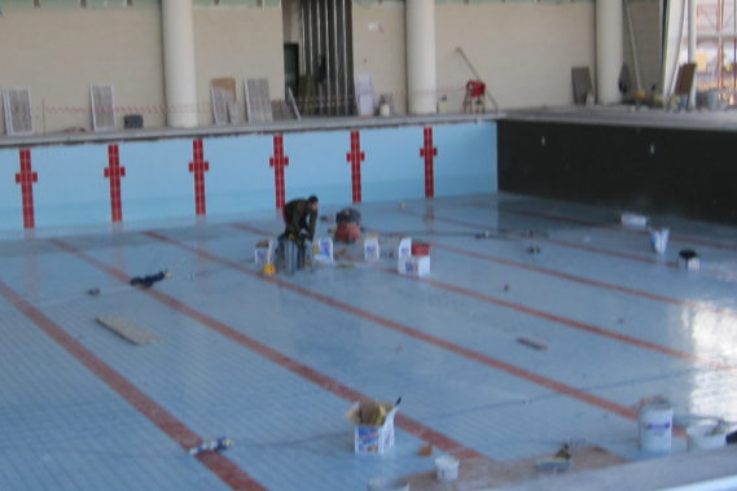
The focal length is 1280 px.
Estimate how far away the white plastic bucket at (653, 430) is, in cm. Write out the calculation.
Opposite edges: (656, 398), (656, 454)
Actual span ~ 29.3 cm
Span in pixels = 454 - 398 = 56 px
Depth = focal length * actual span / span in pixels = 1280 * 29.3 / 56 = 669.7 cm
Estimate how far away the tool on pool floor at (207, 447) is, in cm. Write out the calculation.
Opposite edges: (187, 450), (233, 443)
Actual span ~ 25.3 cm
Span in pixels = sqrt((233 - 187)**2 + (450 - 443)**2) = 47 px
Depth = focal length * actual span / span in pixels = 1280 * 25.3 / 47 = 689.0 cm
